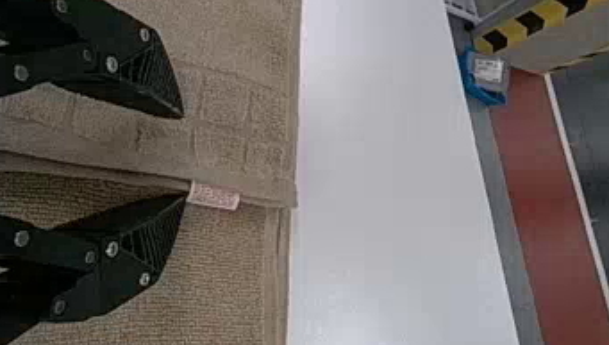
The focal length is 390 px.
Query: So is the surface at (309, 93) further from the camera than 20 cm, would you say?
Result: yes
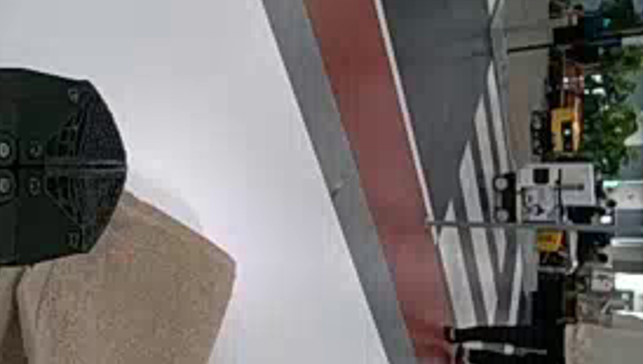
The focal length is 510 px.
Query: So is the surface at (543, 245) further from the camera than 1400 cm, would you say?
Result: no
